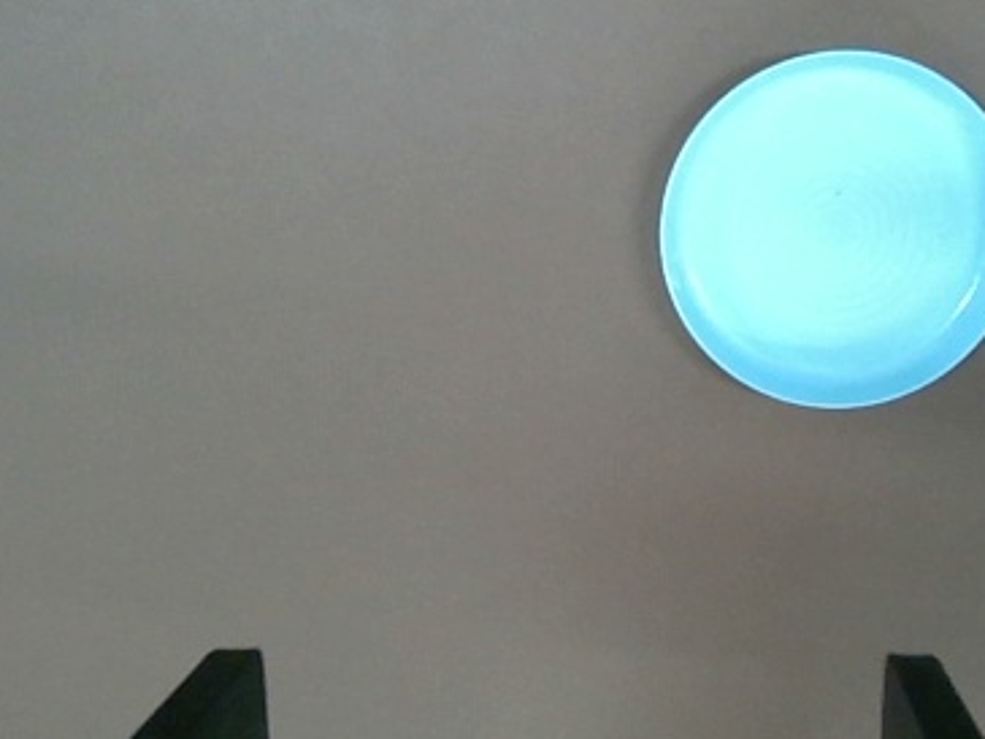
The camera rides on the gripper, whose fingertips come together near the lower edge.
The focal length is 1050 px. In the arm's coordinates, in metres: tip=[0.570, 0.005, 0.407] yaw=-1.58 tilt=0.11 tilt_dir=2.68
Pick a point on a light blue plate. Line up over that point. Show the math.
Light blue plate: pixel (840, 231)
Where the gripper would land: (656, 289)
Offset right in the image ≈ 0.098 m
Offset up in the image ≈ 0.031 m
Image right, in the arm's axes = (cos(yaw), sin(yaw)) = (cos(-1.58), sin(-1.58)) = (-0.009, -1.000)
Image up, in the arm's axes = (-sin(yaw), cos(yaw)) = (1.000, -0.009)
Move = offset right × image right + offset up × image up = 0.098 × (-0.009, -1.000) + 0.031 × (1.000, -0.009) = (0.030, -0.098) m
New position = tip + move = (0.570, 0.005) + (0.030, -0.098) = (0.600, -0.093) m
Length of the move = √(0.030² + (-0.098)²) = 0.102 m
Lined up already (within 0.02 m)? 0.102 ≥ 0.02, so no
